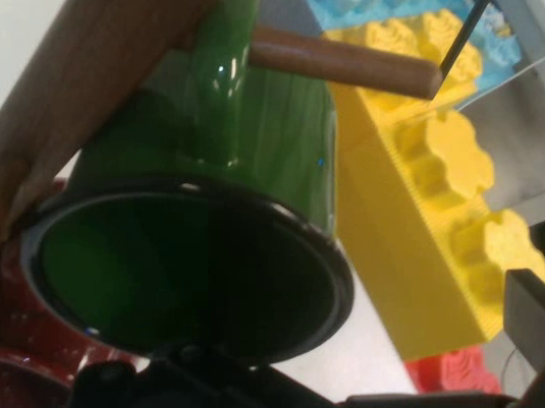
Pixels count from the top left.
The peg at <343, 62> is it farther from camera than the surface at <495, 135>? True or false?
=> false
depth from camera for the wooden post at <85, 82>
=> Its depth is about 156 millimeters.
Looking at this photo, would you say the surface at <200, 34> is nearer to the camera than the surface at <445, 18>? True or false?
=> true
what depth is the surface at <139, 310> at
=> That's 205 millimeters.
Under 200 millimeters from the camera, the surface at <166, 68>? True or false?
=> true
